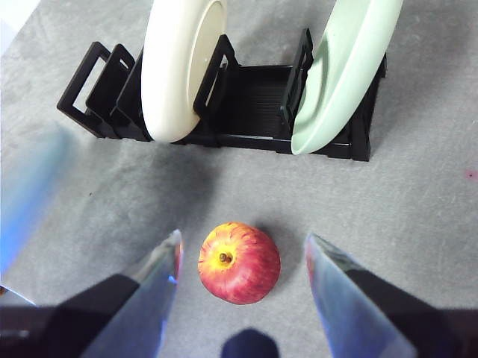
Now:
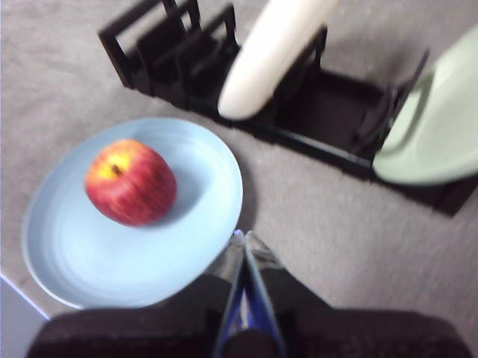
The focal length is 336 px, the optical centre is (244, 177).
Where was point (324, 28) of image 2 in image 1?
[223, 35]
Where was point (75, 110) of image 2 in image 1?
[68, 171]
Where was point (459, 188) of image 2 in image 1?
[357, 139]
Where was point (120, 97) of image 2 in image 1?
[97, 147]
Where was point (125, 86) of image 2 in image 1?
[98, 137]
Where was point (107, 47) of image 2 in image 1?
[69, 114]
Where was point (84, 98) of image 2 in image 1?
[71, 158]
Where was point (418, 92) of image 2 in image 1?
[320, 59]
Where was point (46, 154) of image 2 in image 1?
[58, 214]
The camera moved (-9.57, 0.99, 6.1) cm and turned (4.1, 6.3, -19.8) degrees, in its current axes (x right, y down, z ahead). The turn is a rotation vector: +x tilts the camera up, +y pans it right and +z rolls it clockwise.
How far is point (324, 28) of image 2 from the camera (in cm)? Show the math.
Match in image 1: (223, 35)
Lens distortion: small
Without the rotation = (223, 35) rotated by (-4.1, -6.3, 19.8) degrees = (232, 57)
Parallax in x = 232 - 324 = -92 px
Pixels from centre = 232 - 244 = -12 px
Depth = (focal length · move right - pixels from centre · move ahead) / parallax = (336 · (-9.57) - (-12) · 6.1) / (-92) = (-3215.52 - (-73.2)) / (-92) = -3142.32 / (-92) = 34.2 cm
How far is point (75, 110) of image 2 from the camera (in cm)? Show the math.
Match in image 1: (68, 171)
Lens distortion: small
Without the rotation = (68, 171) rotated by (-4.1, -6.3, 19.8) degrees = (29, 126)
Parallax in x = 29 - 75 = -46 px
Pixels from centre = 29 - 244 = -215 px
Depth = (focal length · move right - pixels from centre · move ahead) / parallax = (336 · (-9.57) - (-215) · 6.1) / (-46) = (-3215.52 - (-1311.5)) / (-46) = -1904.02 / (-46) = 41.4 cm
